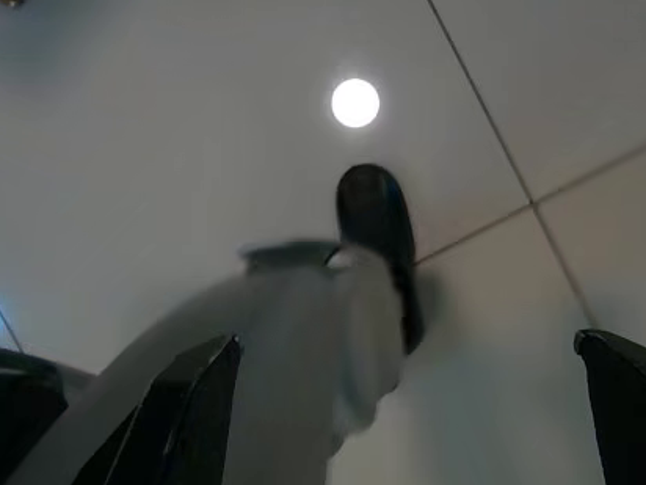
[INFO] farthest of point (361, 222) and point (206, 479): point (361, 222)
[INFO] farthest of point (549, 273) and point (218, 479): point (549, 273)
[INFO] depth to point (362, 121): 62 cm
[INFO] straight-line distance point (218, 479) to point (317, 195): 55 cm
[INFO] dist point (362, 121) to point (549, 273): 23 cm
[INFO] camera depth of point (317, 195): 64 cm
